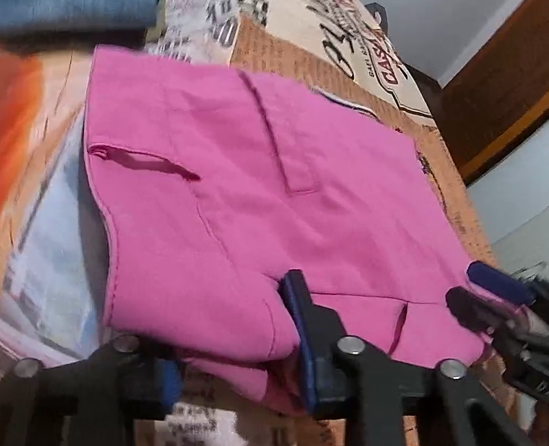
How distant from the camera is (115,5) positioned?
0.762 ft

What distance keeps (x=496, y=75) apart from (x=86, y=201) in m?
2.39

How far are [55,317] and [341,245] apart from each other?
128 mm

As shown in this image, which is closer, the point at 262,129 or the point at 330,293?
the point at 330,293

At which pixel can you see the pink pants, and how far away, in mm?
(239, 215), 134 mm

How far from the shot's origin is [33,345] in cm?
10.5

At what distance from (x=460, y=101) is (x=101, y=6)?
239.1cm

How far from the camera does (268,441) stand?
4.21 inches

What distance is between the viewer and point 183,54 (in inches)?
9.66

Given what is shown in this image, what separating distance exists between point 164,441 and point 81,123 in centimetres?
17.9

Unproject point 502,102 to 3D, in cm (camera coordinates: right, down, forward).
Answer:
(146.5, -70.9, 170.1)

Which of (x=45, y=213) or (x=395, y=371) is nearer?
(x=395, y=371)

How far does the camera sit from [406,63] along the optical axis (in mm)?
2024

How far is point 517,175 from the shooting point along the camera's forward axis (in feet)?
3.80

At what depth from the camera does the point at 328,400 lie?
0.221ft

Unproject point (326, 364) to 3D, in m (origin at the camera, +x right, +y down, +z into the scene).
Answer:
(0.013, 0.034, 0.076)

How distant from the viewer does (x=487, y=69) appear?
178.9cm

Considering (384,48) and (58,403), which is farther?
(384,48)
